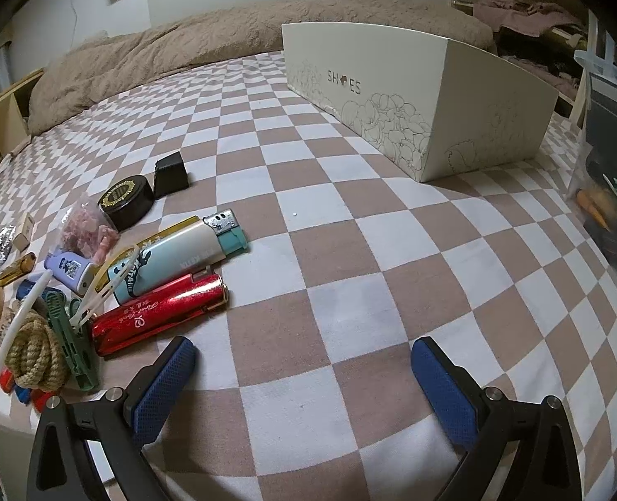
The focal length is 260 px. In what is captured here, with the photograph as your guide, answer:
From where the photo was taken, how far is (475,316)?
105 mm

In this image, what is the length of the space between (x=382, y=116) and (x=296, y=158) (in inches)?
3.25

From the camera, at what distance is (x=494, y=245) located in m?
0.135

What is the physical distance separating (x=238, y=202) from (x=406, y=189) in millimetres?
118

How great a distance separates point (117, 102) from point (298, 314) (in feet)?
2.377

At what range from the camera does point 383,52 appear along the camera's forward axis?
0.146 meters

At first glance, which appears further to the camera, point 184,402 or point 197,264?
point 197,264

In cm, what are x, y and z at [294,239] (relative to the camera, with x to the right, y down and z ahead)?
(-0.7, -0.6, 14.0)

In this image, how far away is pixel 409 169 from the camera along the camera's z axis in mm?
187

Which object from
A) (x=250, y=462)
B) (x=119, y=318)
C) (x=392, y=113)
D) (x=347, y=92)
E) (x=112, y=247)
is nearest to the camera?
(x=250, y=462)

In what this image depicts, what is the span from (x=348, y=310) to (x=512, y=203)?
17.9 cm

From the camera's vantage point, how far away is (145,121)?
0.303 meters

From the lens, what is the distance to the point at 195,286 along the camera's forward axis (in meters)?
0.110

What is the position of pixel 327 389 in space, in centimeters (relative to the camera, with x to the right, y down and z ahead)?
(0.7, 5.4, 8.9)

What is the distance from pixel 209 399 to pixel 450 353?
10.5 centimetres

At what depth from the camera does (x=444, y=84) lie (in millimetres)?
119

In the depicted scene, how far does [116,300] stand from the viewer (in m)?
0.113

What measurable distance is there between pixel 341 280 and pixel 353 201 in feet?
0.202

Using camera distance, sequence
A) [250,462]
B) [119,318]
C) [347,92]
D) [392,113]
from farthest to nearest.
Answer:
[347,92] > [392,113] > [119,318] > [250,462]

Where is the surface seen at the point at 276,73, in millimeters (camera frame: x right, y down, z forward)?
(-60, -344, 408)

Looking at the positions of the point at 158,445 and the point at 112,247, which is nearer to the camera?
the point at 158,445

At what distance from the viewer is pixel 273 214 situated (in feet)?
0.503

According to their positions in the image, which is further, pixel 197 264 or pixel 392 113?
pixel 392 113
